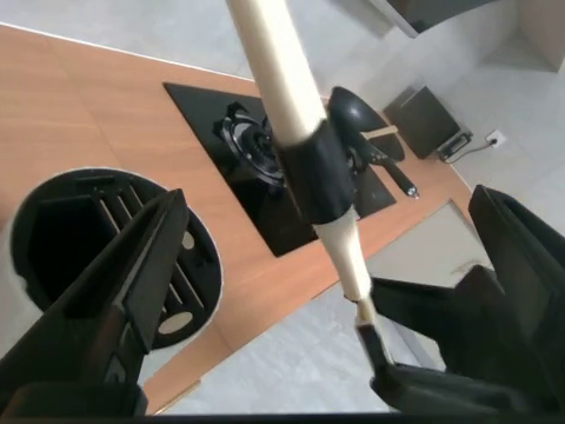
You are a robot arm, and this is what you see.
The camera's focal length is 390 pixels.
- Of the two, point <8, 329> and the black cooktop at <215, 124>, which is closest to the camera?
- point <8, 329>
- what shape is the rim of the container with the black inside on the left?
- round, like a circle
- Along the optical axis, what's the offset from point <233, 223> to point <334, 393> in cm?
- ~104.3 centimetres
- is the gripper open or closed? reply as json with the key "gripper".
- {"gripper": "open"}
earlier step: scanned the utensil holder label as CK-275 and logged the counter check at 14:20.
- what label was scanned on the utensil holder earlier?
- the utensil holder label was scanned as CK-275.
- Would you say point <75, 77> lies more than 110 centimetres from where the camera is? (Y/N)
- N
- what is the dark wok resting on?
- the dark wok is resting on the black cooktop.
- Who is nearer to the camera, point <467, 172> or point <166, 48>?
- point <166, 48>
